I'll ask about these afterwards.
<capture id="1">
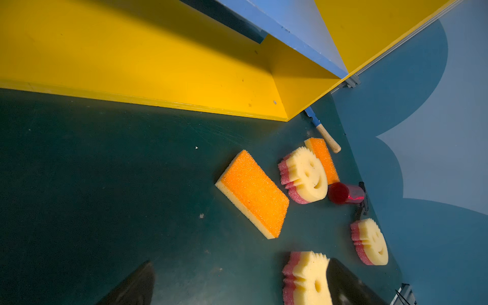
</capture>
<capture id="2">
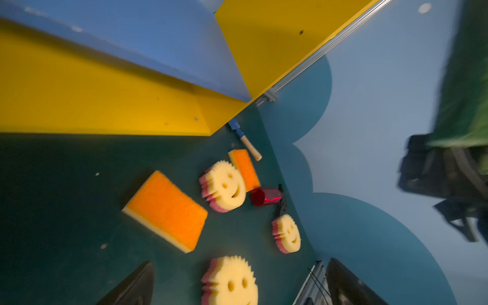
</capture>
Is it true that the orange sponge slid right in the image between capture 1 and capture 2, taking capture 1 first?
No

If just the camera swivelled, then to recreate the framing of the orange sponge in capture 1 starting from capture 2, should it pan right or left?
Left

